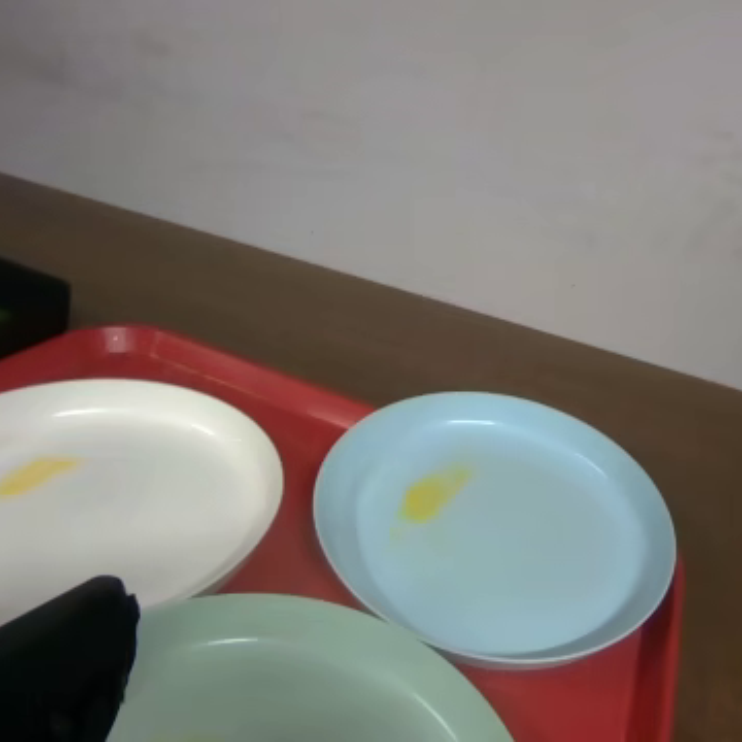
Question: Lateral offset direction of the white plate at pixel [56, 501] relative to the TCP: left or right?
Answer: left

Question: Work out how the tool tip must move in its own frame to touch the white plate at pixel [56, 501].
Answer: 19.6 centimeters left, 12.5 centimeters down and 19.8 centimeters forward

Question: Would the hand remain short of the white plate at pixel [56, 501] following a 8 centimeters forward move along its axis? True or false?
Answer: True

